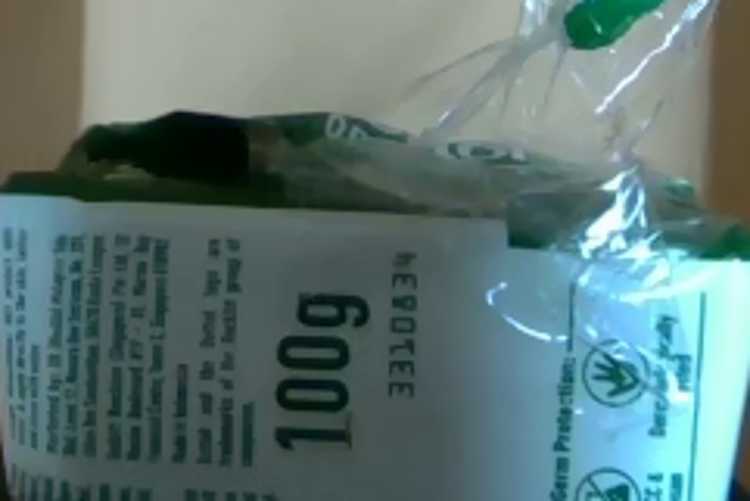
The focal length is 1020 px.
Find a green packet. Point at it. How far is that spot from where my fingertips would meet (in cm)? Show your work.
Where the fingertips would meet: pixel (363, 476), depth ≈ 9.5 cm
Green packet: pixel (375, 346), depth ≈ 6.8 cm
Forward = object depth - fingertip depth = 6.8 - 9.5 = -2.7 cm
Right of the fingertips ≈ 0.1 cm
Down from the fingertips ≈ -1.8 cm
Total distance = √(forward² + right² + down²) = √((-2.7)² + 0.1² + (-1.8)²) = 3.2 cm
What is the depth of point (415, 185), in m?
0.07
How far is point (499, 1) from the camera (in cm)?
29.2
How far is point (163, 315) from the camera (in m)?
0.07
